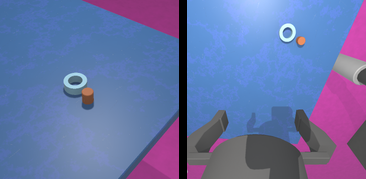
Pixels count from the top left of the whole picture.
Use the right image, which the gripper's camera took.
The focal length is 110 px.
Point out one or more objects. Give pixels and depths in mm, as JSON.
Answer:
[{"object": "cylinder", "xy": [300, 40], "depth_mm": 361}]

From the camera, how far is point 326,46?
1.332 feet

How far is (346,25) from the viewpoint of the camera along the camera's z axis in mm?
380

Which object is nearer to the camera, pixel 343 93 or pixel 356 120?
pixel 343 93

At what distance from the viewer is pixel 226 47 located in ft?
1.212

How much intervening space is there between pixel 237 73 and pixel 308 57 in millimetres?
276

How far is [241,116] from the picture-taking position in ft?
1.724

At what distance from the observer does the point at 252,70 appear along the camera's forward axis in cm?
41.9

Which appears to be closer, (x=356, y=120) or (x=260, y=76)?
(x=260, y=76)

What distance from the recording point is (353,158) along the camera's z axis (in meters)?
2.215

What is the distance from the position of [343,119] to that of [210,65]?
1814 mm

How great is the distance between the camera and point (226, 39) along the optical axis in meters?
0.357

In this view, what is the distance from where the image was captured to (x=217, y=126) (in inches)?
4.75

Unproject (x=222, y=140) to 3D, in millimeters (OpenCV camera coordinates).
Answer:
(-834, 793, 1645)

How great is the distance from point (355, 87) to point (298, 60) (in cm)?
129.3

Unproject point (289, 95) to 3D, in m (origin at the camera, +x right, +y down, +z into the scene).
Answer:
(0.056, 0.027, 0.494)

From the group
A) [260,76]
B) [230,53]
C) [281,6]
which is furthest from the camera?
[260,76]

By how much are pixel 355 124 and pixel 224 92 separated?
6.404 feet
